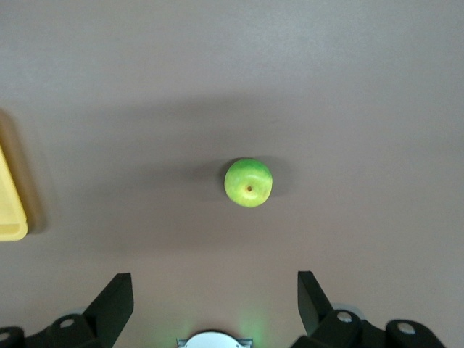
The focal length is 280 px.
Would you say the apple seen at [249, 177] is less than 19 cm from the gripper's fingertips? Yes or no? no
